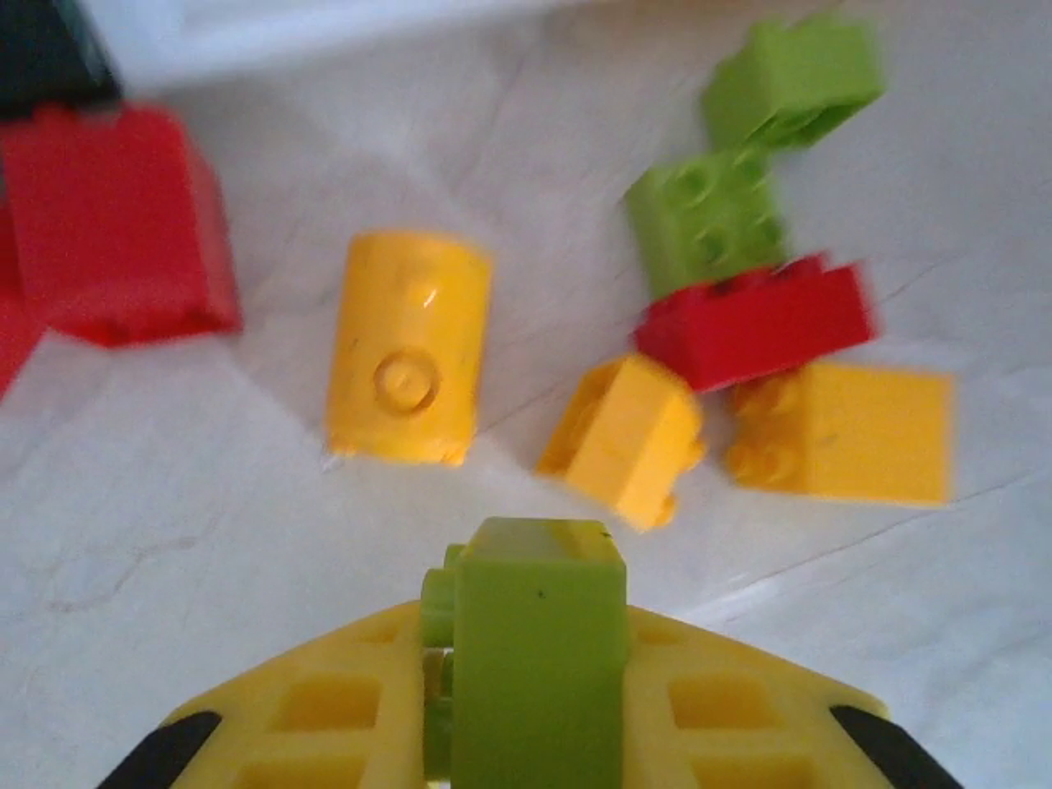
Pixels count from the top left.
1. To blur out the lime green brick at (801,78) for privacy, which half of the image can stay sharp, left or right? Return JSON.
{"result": "left"}
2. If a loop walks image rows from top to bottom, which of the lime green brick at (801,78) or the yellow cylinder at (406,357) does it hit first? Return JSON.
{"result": "the lime green brick"}
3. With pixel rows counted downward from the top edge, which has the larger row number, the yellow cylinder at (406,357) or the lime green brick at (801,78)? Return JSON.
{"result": "the yellow cylinder"}
